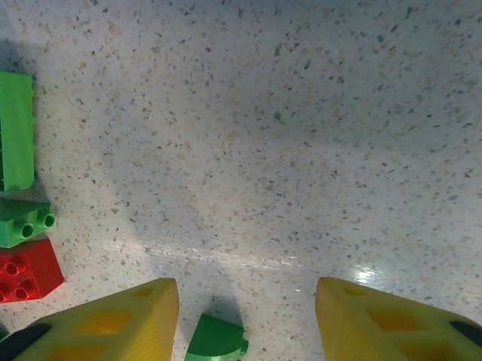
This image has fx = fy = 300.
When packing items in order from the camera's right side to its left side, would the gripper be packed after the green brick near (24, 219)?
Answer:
no
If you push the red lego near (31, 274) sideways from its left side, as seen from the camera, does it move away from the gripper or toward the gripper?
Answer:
toward the gripper
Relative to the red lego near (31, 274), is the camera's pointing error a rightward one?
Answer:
yes
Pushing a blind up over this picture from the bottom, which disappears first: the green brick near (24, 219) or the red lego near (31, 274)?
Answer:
the red lego
